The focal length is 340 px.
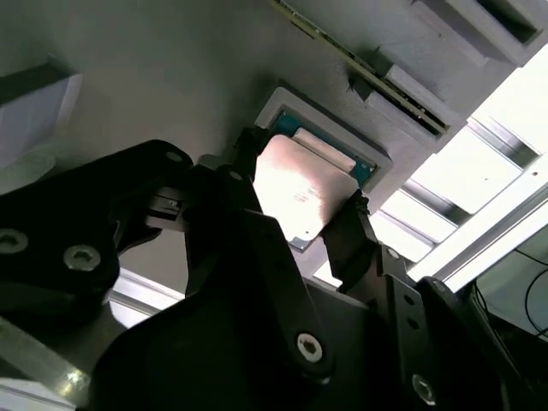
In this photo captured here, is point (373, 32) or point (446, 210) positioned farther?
point (446, 210)

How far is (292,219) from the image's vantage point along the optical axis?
5.84 inches

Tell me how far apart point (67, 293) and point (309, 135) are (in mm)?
99

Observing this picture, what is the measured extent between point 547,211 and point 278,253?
16.5 cm

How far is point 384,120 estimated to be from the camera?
0.459 feet

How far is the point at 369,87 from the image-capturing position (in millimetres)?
116

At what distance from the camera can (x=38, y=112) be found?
0.124 metres

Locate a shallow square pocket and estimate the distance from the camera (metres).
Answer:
(338, 141), 0.135 metres

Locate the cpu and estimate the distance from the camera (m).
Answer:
(300,181), 0.138 m

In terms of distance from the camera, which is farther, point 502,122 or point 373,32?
point 502,122

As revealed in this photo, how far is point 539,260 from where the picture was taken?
1097 millimetres

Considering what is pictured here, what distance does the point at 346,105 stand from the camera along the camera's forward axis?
0.451ft

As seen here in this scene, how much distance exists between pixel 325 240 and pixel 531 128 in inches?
4.08

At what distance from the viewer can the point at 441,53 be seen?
126mm

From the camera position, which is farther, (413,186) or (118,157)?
(413,186)

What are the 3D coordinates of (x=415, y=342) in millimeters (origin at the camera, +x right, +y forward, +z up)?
(33, 77, -32)

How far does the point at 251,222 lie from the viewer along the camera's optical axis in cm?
8.8

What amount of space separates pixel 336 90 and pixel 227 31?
0.047 meters

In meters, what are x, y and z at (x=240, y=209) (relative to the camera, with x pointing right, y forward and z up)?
(-0.009, 0.093, -0.001)
